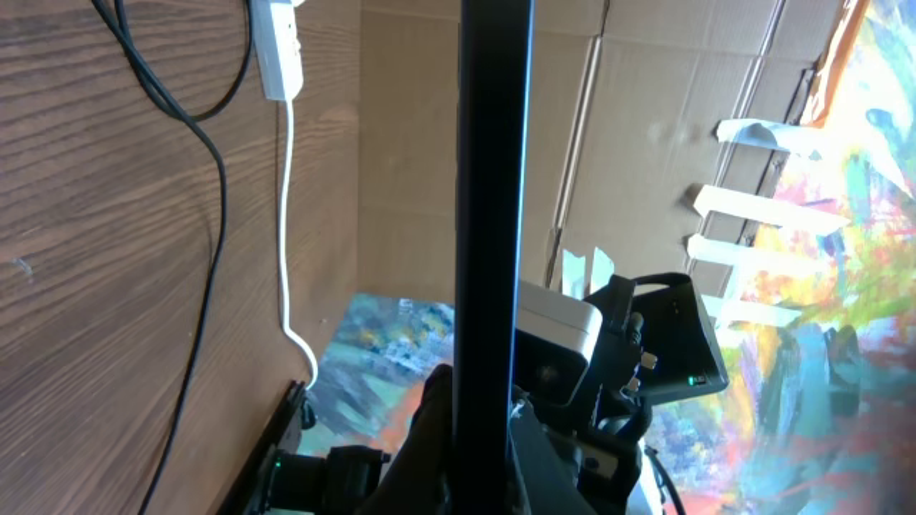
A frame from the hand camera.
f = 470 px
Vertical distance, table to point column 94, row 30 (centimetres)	0.0
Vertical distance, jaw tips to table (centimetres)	23.1
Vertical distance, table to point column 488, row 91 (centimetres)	22.9
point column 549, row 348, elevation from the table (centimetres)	26.5
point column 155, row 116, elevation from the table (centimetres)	0.0
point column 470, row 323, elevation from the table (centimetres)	23.1
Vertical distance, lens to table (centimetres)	22.8
